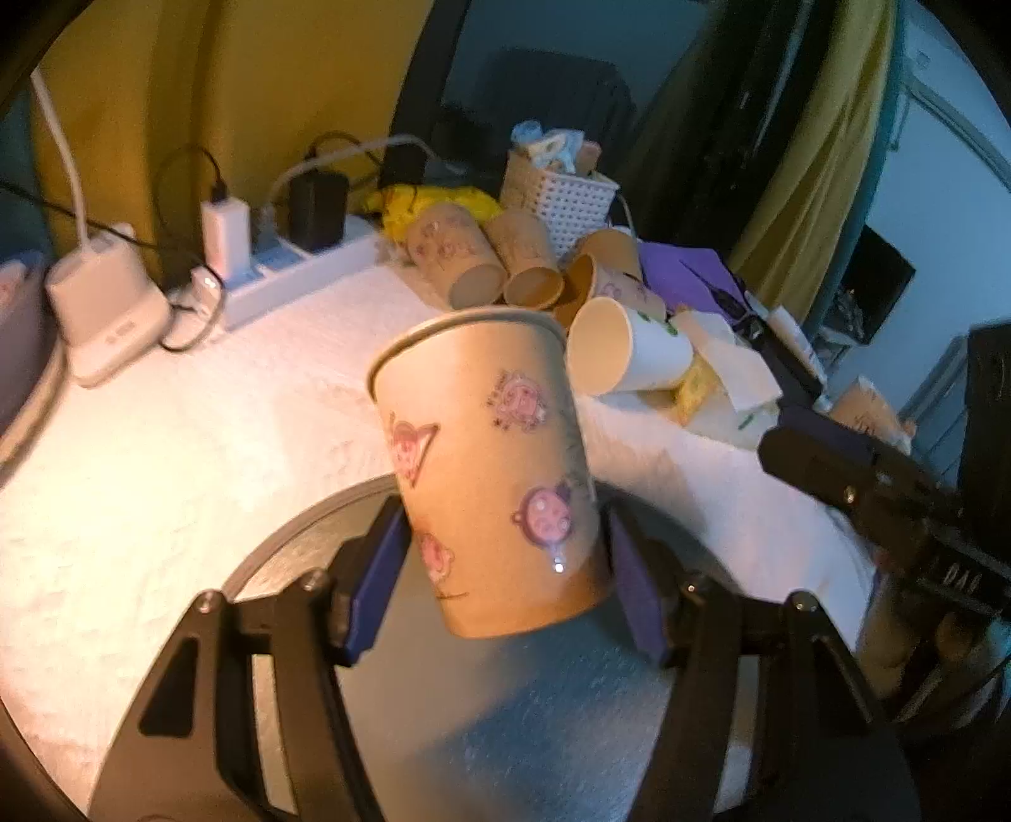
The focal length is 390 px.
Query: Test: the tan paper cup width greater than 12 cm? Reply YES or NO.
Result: NO.
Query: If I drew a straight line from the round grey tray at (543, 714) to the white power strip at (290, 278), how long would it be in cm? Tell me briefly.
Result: About 33.1 cm, straight-line.
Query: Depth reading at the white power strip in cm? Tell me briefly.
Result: Approximately 26.2 cm.
